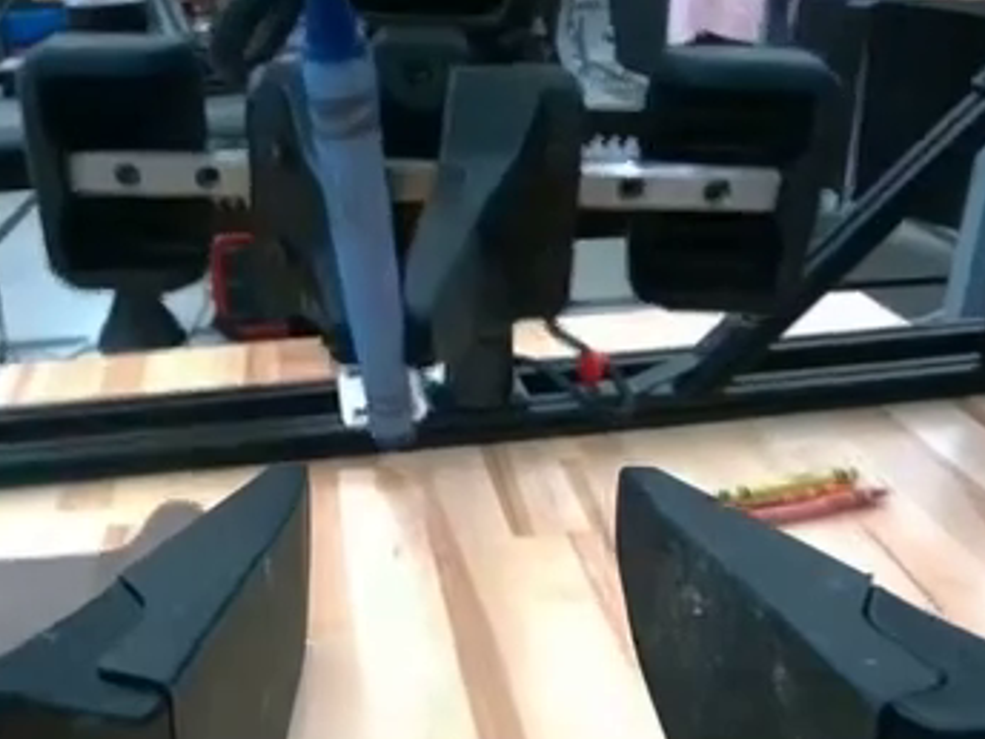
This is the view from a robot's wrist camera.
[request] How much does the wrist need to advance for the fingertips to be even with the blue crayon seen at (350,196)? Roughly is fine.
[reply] About 3 centimeters along the axis.
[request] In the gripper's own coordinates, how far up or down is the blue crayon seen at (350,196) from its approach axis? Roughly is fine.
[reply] Go 3 centimeters up.
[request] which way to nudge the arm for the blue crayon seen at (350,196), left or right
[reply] Going by the photo, left.
